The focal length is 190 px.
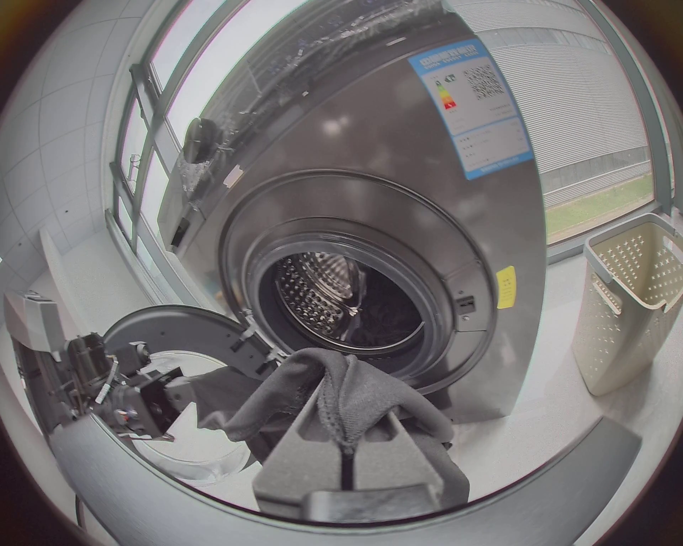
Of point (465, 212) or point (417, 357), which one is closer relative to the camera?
point (465, 212)

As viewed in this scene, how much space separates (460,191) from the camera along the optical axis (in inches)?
5.08

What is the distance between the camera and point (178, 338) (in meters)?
0.261

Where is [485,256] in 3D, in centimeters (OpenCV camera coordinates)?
(13.8, -1.7, 15.0)

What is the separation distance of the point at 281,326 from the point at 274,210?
25.0 centimetres

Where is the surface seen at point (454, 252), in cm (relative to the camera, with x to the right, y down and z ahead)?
(11.0, -2.1, 16.3)

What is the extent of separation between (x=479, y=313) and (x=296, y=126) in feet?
0.914

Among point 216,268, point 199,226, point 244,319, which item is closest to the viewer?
point 199,226

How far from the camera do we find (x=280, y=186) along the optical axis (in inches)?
7.02

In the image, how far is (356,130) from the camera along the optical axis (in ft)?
0.422

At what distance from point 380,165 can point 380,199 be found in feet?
0.101

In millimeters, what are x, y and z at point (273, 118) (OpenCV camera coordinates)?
(-64, -145, 134)

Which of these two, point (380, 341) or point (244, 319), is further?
point (380, 341)

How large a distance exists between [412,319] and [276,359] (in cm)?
33.1

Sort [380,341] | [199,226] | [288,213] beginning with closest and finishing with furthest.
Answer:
[288,213] → [199,226] → [380,341]

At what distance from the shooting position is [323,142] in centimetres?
14.0

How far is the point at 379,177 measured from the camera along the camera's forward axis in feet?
0.480

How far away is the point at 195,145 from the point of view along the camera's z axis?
0.163m

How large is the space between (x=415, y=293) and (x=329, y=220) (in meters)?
0.125

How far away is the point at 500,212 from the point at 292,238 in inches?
8.53

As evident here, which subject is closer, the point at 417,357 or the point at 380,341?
the point at 417,357

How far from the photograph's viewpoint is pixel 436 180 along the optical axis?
0.132 metres

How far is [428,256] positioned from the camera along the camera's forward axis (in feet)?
0.584
